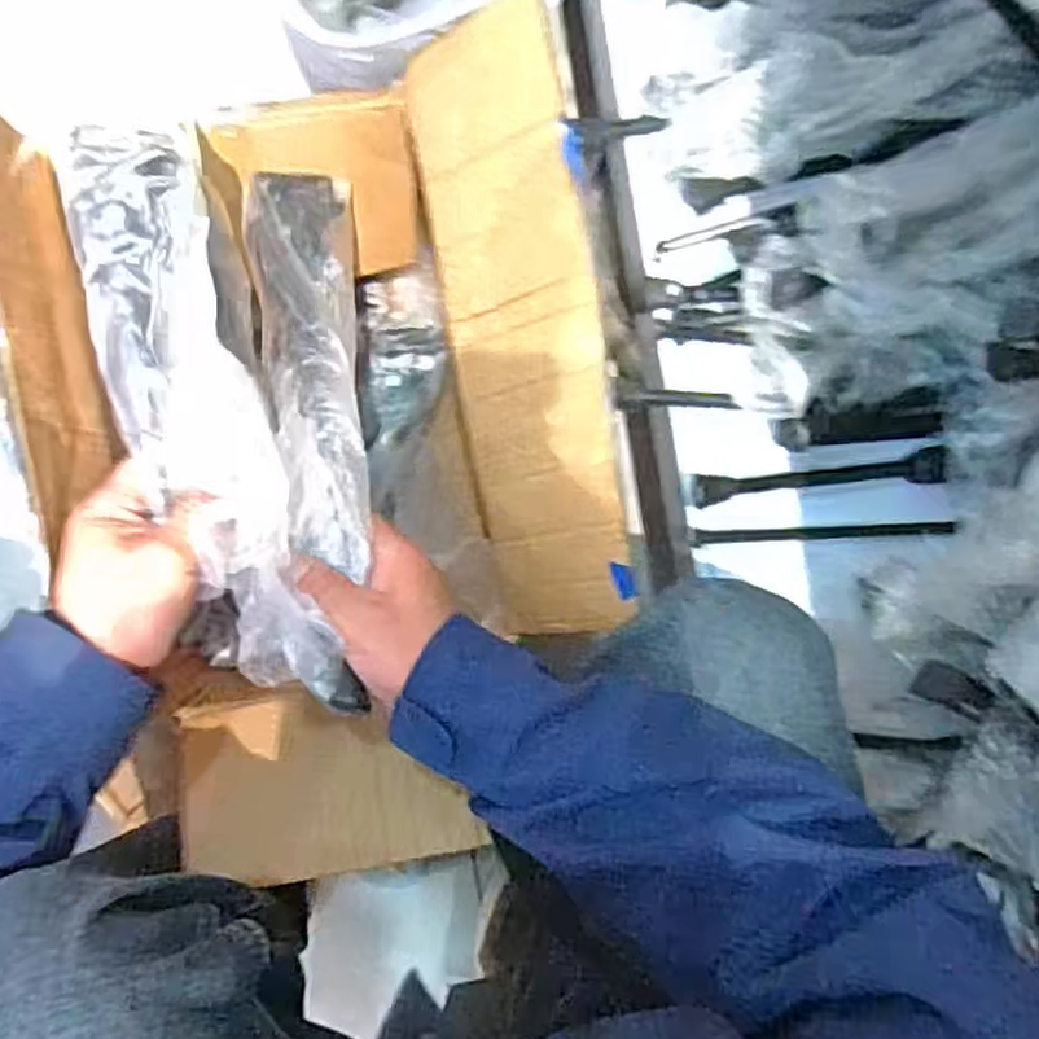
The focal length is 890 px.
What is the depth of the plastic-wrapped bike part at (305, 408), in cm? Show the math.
Endpoints: (295, 175), (332, 704)
Real span ≈ 31.4 cm
Span in pixels = √((332 − 295)² + (704 − 175)²) = 530 px
Distance from the camera = focal length × real span ÷ span in pixels = 890 × 31.4 ÷ 530 = 52.7 cm
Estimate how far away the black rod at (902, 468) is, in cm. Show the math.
Endpoints: (689, 491), (947, 462)
Real span ≈ 18.5 cm
Span in pixels = √((947 − 689)² + (491 − 462)²) = 260 px
Distance from the camera = focal length × real span ÷ span in pixels = 890 × 18.5 ÷ 260 = 63.3 cm
